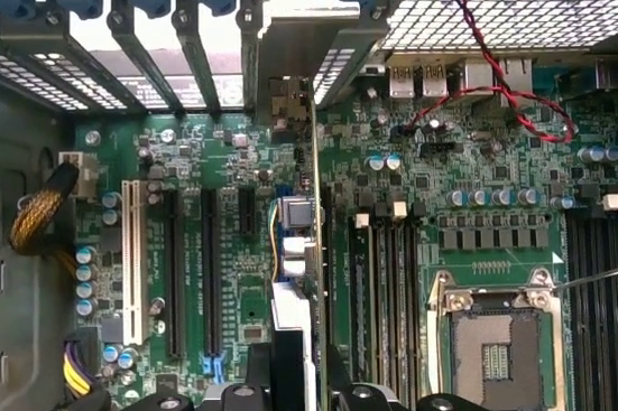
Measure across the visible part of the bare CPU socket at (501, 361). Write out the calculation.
Real span: about 4.9 cm
Edge pixels: (452, 363), (539, 361)
Span in pixels = sqrt((539 - 452)^2 + (363 - 361)^2) = 87 px
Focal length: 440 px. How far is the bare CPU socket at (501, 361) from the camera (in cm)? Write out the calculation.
Depth = focal length * real span / span in pixels = 440 * 4.9 / 87 = 24.8 cm
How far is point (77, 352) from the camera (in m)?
0.21
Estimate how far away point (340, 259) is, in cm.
24.4
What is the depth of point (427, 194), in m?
0.25
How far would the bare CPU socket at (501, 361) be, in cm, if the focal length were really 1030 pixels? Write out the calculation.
Depth = focal length * real span / span in pixels = 1030 * 4.9 / 87 = 58.0 cm
